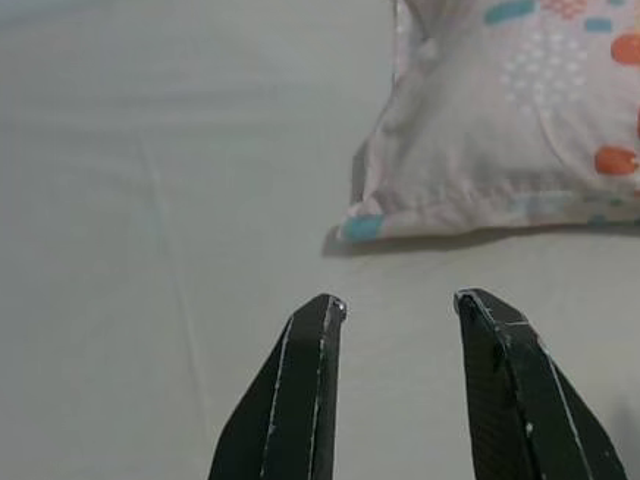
- Please report the distance between the lens and the point at (586, 100).
- Roughly 37.1 cm from the viewpoint.
- What's the depth of the point at (555, 298) in this frame?
- About 41.4 cm.
- Check the photo: how much farther is the point at (15, 248) than the point at (513, 256)?
- By about 9.9 cm.
- Measure the point at (567, 306) to the point at (555, 298), straight line.
- About 0.9 cm.
- Camera distance of the point at (567, 306)?
- Depth: 40.9 cm.
